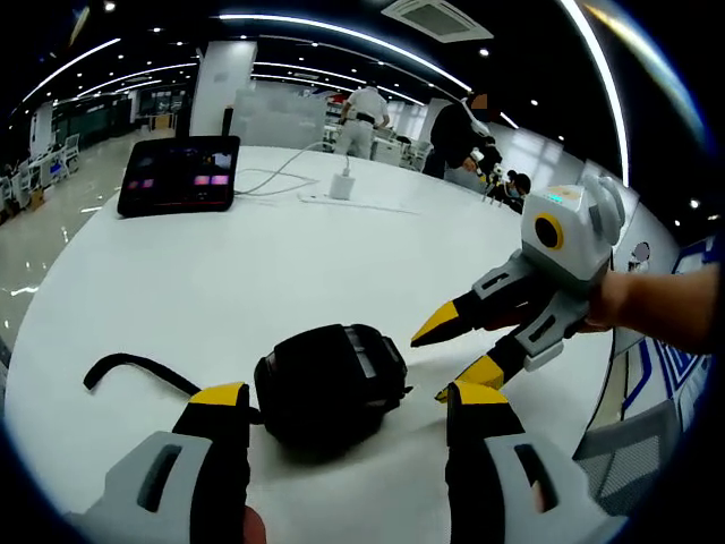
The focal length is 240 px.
How far back from the lens is point [411, 102]?
about 5.177 m

is point [330, 162] closer than 0.4 m to the camera
(Y/N)
N

Of point [410, 410] and point [546, 342], which one is farther from the camera?
point [410, 410]

How far is point [330, 162] to point [376, 110]?
about 1.915 m

how far point [546, 342] from point [229, 178]
about 0.465 m

Estimate the distance that separates point [410, 410] and point [411, 102].
about 7.125 m

